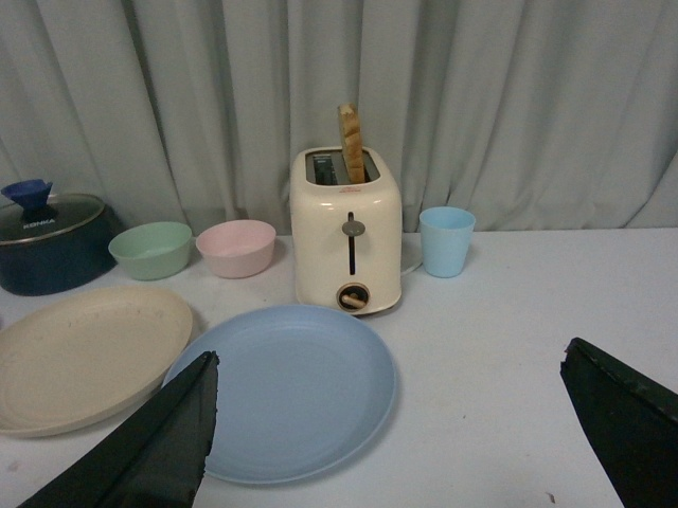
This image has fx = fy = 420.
measured depth of the spot at (x=119, y=267) ... 651 mm.
depth at the spot at (x=3, y=378) ... 442 mm.
direct distance the spot at (x=539, y=275)–the spot at (x=55, y=313) ... 654 mm.
the spot at (x=539, y=275) z-depth ... 610 mm.
